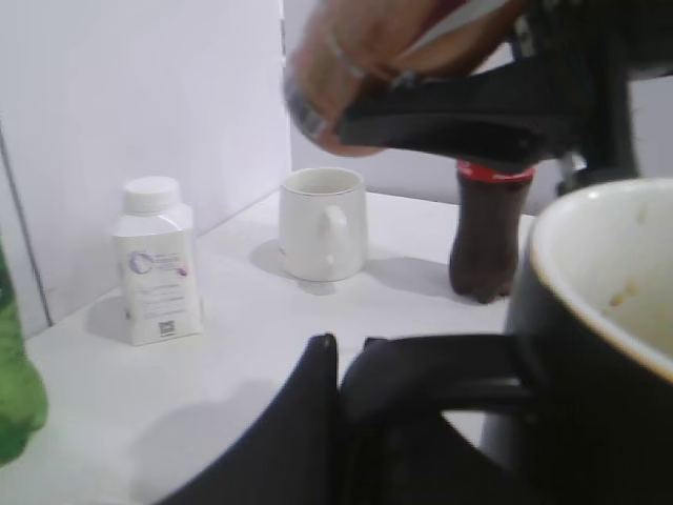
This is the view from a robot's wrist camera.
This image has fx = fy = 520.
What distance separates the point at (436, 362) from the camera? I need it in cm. 8.0 cm
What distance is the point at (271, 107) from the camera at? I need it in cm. 72.3 cm
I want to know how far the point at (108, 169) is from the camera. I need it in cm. 47.7 cm
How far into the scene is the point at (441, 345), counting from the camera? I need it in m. 0.084 m
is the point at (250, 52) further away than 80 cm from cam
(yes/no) no
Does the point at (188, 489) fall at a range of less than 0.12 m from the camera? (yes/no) yes
